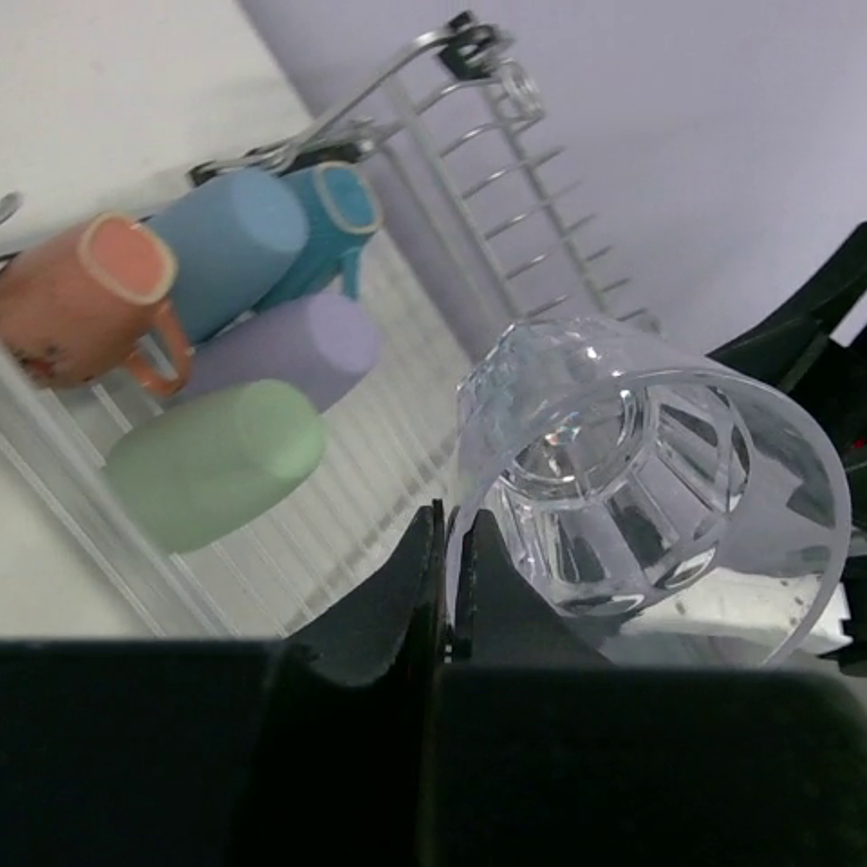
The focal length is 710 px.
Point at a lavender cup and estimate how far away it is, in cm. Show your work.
Position in the image: (316, 342)
Endpoints: (209, 341), (377, 356)
Size in pixels = sqrt((377 - 209)**2 + (356 - 341)**2) = 169 px
Physical size ~ 10.1 cm
Depth = focal length * physical size / size in pixels = 710 * 10.1 / 169 = 42.4 cm
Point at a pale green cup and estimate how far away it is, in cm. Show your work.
Position in the image: (224, 456)
Endpoints: (188, 401), (253, 520)
Size in pixels = sqrt((253 - 188)**2 + (520 - 401)**2) = 136 px
Physical size ~ 6.7 cm
Depth = focal length * physical size / size in pixels = 710 * 6.7 / 136 = 35.0 cm
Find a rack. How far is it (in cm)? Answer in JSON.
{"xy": [261, 582], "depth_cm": 48.6}
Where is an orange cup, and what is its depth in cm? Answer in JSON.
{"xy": [76, 302], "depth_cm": 32.0}
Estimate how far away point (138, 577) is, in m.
0.42
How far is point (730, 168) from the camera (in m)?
0.65
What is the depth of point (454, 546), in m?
0.12
